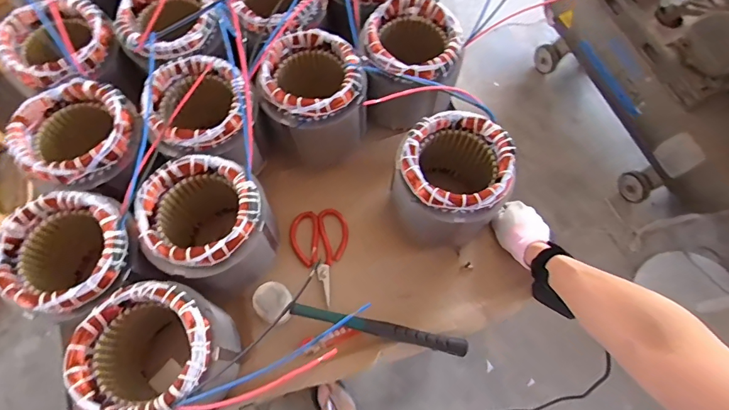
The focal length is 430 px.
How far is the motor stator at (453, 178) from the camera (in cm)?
60.6
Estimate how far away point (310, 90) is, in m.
0.592
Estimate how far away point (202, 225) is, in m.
0.502
